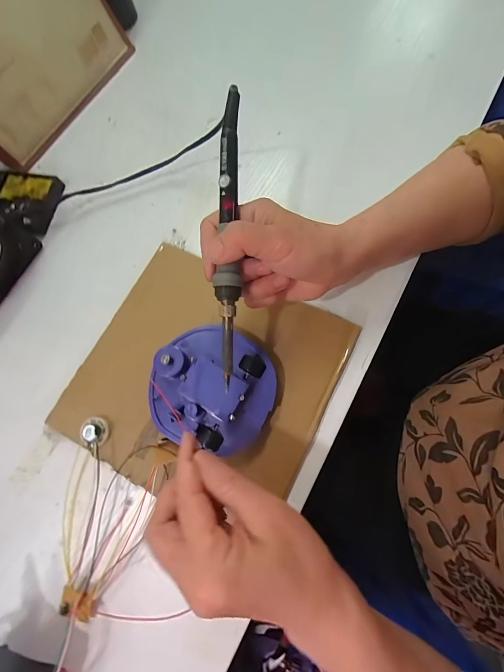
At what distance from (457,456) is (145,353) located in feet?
1.045

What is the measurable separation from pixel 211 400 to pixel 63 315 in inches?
8.29

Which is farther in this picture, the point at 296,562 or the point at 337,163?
the point at 337,163

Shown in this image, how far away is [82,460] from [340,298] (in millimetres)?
292

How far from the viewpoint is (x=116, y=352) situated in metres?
0.297

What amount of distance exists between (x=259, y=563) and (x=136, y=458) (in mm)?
153

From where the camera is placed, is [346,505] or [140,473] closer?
[140,473]

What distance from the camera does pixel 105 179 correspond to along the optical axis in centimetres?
37.4

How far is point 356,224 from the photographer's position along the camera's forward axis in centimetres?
23.4

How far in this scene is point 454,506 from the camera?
287 mm

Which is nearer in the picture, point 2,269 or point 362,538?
point 2,269

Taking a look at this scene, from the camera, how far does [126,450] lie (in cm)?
27.2

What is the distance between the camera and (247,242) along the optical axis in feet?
0.659

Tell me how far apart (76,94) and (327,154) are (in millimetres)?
387

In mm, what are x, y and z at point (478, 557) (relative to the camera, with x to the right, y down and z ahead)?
(202, 198, 269)

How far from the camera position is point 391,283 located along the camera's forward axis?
0.295 m

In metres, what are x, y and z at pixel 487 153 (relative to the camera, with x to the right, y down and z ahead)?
(0.190, -0.148, 0.240)

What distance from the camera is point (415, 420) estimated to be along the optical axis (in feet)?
1.114

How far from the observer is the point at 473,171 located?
245mm

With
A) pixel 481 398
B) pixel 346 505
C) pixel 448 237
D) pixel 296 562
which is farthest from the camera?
pixel 346 505

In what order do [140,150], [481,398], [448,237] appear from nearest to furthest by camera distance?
[448,237] < [481,398] < [140,150]

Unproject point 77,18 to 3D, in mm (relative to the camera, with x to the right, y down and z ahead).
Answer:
(-213, -386, 365)

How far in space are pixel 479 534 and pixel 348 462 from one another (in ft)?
0.662
